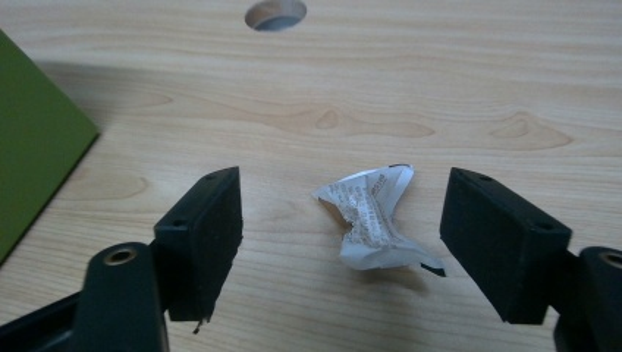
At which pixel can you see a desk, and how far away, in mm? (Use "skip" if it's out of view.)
<440, 88>, 188 mm
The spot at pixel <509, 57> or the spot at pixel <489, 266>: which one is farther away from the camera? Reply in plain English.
I'd go with the spot at pixel <509, 57>.
